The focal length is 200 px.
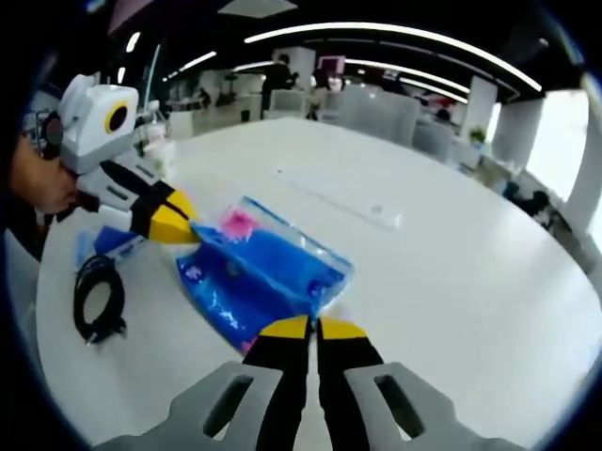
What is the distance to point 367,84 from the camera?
98.03 inches

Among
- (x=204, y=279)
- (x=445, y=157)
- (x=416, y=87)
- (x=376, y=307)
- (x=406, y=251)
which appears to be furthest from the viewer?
(x=416, y=87)

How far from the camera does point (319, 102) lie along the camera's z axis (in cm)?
236.7

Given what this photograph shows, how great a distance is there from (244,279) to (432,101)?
5647 millimetres

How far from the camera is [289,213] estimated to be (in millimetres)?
273

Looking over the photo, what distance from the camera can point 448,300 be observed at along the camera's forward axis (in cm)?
17.8

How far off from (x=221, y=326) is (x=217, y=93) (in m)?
5.547

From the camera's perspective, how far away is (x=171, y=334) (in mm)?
126

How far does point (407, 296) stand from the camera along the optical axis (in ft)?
0.602

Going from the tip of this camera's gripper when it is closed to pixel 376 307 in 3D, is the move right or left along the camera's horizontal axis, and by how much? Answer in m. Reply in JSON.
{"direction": "right", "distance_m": 0.052}

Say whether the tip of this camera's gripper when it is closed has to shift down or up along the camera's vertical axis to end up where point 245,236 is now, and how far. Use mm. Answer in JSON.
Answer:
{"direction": "up", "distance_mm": 49}

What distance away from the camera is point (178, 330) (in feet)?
0.430

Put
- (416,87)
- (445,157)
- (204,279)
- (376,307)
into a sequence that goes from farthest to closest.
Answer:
(416,87), (445,157), (376,307), (204,279)

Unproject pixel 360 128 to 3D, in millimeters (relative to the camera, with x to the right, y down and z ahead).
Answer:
(282, -563, 991)

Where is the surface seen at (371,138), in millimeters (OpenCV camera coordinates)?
(244, -363, 719)

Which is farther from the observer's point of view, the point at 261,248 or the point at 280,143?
the point at 280,143

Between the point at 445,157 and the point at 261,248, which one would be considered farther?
the point at 445,157

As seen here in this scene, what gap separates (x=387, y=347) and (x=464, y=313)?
0.112m

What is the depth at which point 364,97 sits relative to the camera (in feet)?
3.007

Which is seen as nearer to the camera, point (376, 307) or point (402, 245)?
point (376, 307)

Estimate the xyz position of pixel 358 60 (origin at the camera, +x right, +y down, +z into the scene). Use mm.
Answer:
(1024, -3547, 2993)

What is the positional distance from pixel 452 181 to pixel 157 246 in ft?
2.325

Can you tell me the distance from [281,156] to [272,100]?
2262 millimetres

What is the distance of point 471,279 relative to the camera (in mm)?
201

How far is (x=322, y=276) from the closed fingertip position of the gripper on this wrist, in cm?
3.0

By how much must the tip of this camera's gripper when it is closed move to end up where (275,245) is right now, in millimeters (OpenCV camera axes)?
(-40, -41, 37)

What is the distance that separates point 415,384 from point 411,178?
1.562 feet
